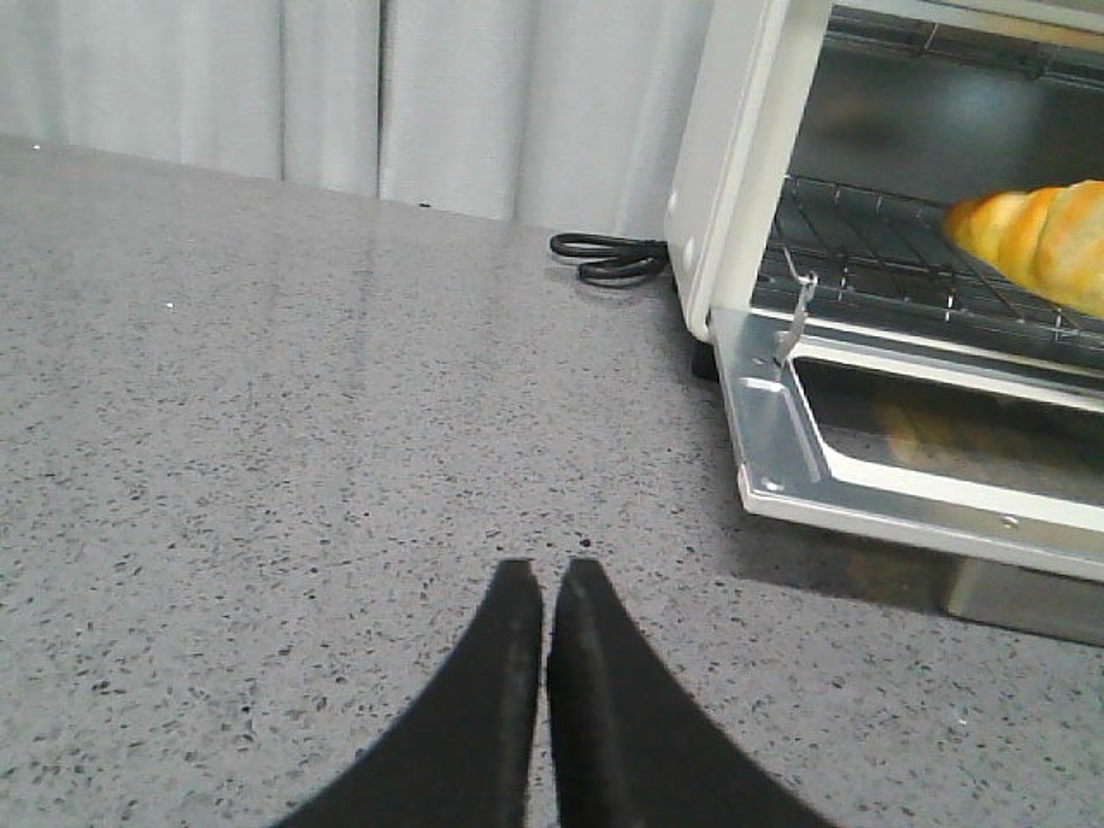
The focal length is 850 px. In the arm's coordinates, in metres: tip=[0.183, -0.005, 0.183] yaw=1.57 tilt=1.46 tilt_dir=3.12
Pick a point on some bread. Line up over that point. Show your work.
Bread: pixel (1041, 237)
Where the gripper would land: below the image
Gap right in the image ≈ 0.214 m
Gap up in the image ≈ 0.262 m
Image right, in the arm's axes = (cos(yaw), sin(yaw)) = (cos(1.57), sin(1.57)) = (0.001, 1.000)
Image up, in the arm's axes = (-sin(yaw), cos(yaw)) = (-1.000, 0.001)
Move = gap right × image right + gap up × image up = 0.214 × (0.001, 1.000) + 0.262 × (-1.000, 0.001) = (-0.262, 0.214) m
Goal = tip + move = (0.183, -0.005) + (-0.262, 0.214) = (-0.079, 0.209) m
Distance to move = √((-0.262)² + 0.214²) = 0.338 m
Lined up before moving (within 0.02 m)? 0.338 ≥ 0.02, so no
